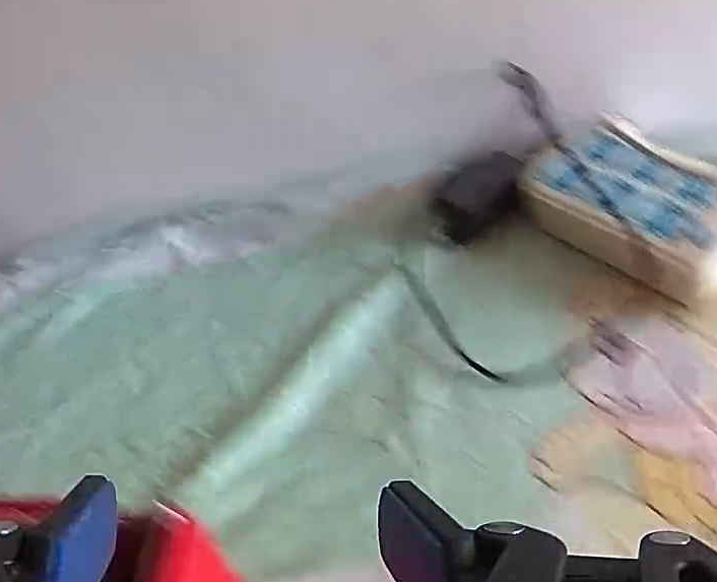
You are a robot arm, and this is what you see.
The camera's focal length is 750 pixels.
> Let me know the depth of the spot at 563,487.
Somewhere near 36.3 centimeters.
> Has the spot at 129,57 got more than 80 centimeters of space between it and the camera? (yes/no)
No.
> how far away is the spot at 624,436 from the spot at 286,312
They're about 24.4 centimeters apart.
